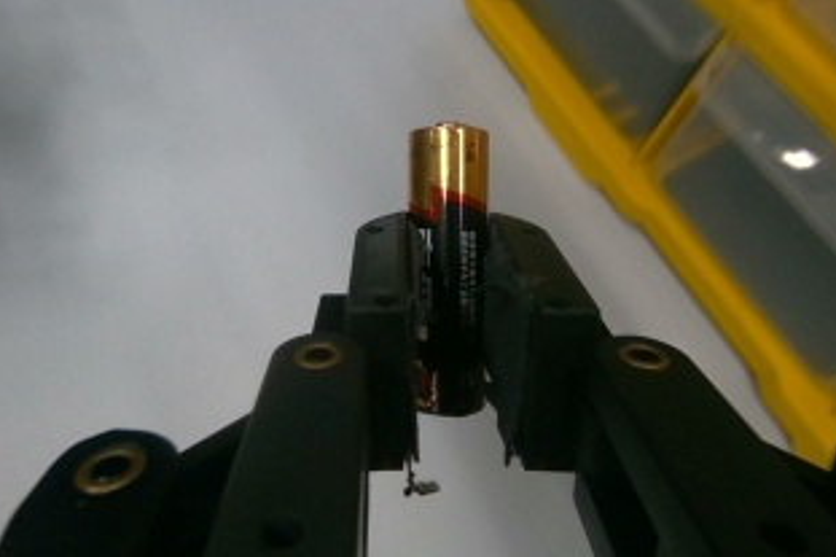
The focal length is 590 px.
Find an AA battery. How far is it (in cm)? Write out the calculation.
Position in the image: (447, 146)
Endpoints: (448, 125), (448, 413)
Apparent span = 413 - 125 = 288 px
Real span ≈ 4.8 cm
Distance from the camera = focal length · real span / apparent span = 590 · 4.8 / 288 = 9.8 cm
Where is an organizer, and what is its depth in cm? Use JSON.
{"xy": [727, 44], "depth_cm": 18.6}
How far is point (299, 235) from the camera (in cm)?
27.4
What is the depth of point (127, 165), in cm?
28.9
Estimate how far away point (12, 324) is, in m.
0.256
